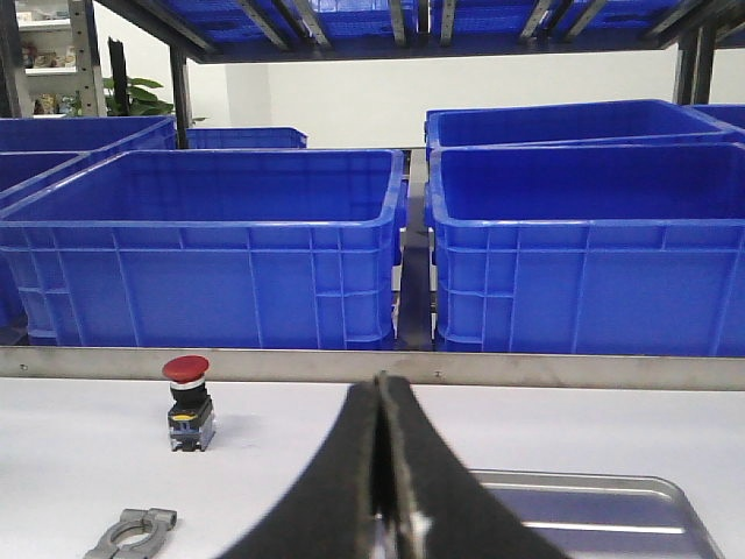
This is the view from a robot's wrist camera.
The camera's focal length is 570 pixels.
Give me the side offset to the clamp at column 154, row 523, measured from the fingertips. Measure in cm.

Left 15.3 cm.

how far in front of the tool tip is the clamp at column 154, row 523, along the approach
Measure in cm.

About 21.3 cm.

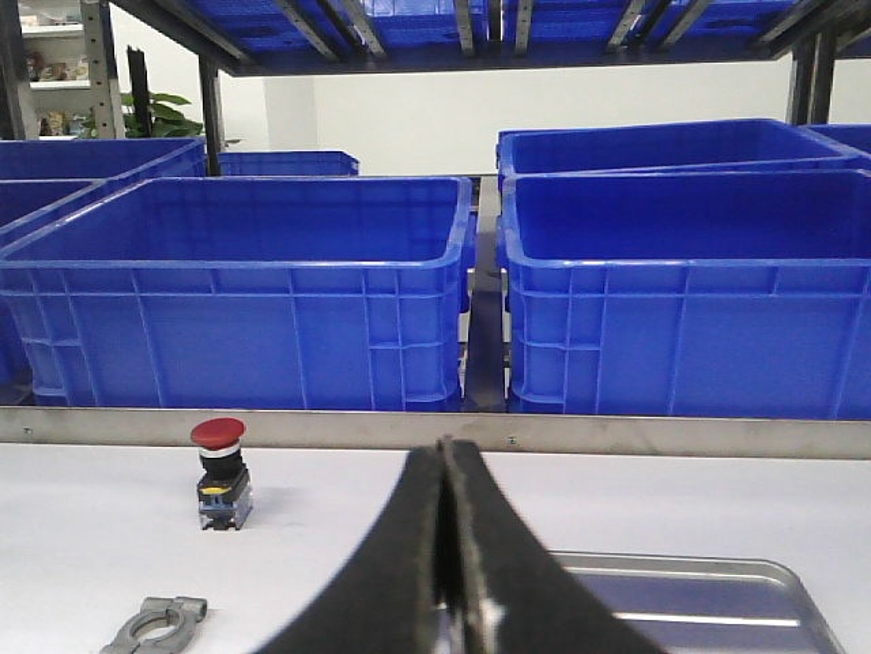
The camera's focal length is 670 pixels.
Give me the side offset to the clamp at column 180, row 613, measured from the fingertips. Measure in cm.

Left 15.4 cm.

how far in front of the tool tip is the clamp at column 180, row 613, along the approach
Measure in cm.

About 21.5 cm.

